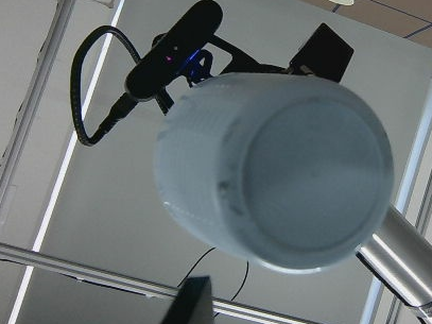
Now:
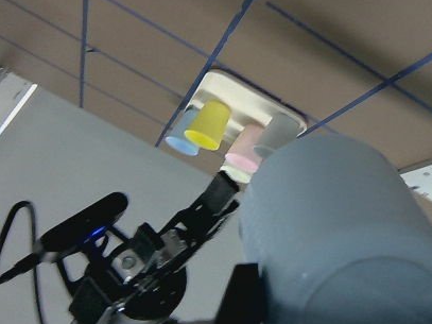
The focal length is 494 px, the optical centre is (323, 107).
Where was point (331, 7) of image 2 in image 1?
out of view
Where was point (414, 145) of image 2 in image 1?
out of view
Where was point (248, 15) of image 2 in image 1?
out of view
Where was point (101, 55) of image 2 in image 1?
out of view
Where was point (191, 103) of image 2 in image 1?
out of view
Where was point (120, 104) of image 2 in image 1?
out of view
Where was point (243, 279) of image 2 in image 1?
on the gripper
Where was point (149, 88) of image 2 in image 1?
out of view
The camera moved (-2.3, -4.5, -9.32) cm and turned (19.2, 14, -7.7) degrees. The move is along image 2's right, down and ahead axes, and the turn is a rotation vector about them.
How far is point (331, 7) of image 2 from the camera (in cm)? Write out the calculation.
Same point in image 1: out of view, so can't triangulate
Estimated depth ~ 64.8 cm
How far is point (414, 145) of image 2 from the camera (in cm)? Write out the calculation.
Same point in image 1: out of view, so can't triangulate
Estimated depth ~ 88.6 cm
